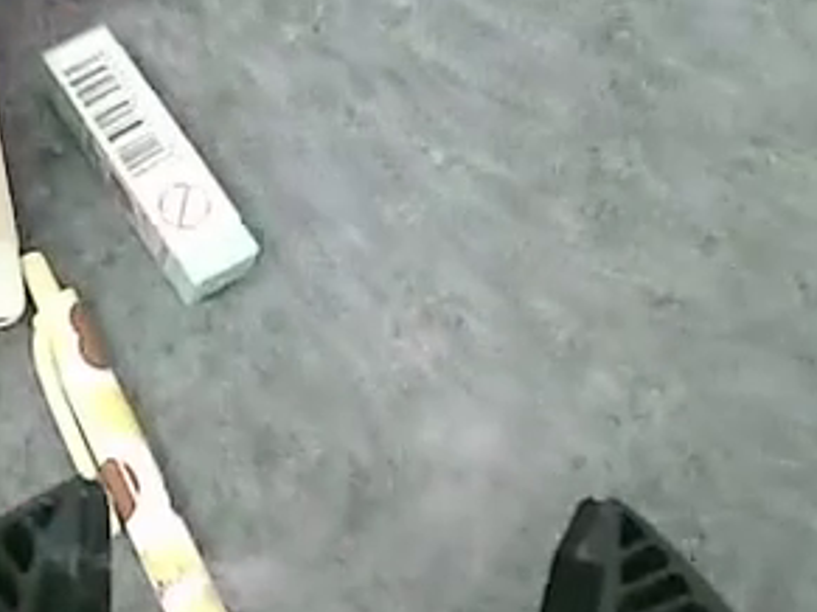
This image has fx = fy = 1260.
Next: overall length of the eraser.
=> Roughly 0.064 metres at its longest.
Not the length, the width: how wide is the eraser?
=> 0.018 metres, roughly.
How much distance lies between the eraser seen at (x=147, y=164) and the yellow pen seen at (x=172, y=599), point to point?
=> Looks like 0.089 metres.
